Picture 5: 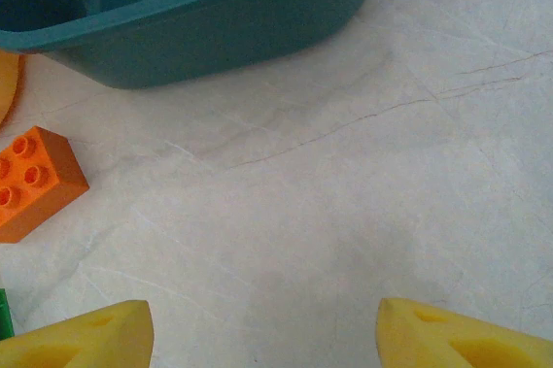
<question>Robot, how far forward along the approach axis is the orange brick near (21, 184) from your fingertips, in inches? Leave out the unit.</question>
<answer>3.1</answer>
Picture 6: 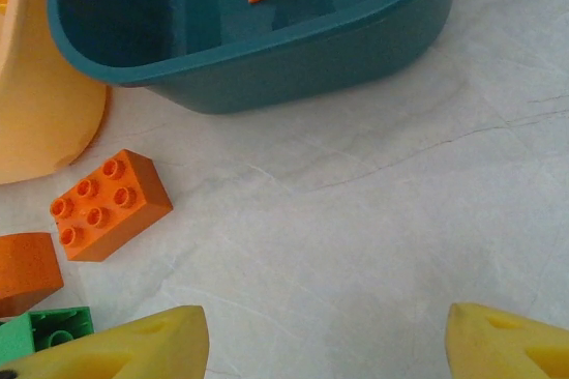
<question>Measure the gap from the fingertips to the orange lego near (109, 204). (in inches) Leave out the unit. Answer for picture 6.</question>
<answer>5.3</answer>
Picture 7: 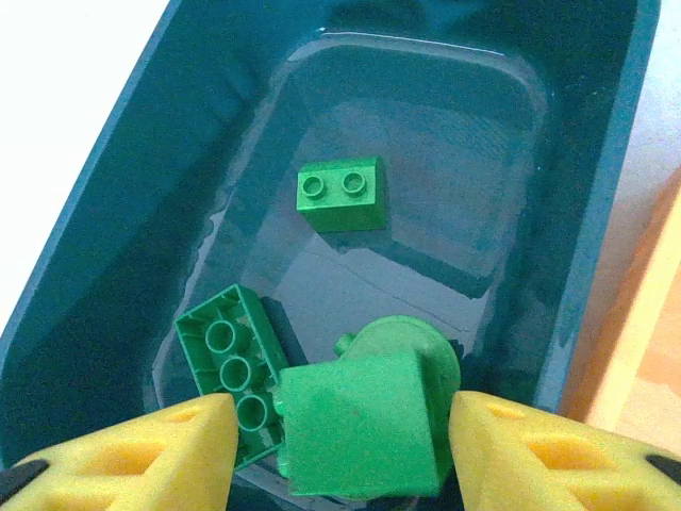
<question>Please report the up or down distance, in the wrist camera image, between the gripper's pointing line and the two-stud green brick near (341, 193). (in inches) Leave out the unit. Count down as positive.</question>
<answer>-0.9</answer>
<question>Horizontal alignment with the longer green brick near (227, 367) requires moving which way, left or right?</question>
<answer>left</answer>
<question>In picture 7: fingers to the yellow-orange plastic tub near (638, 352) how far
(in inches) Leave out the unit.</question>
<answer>2.7</answer>
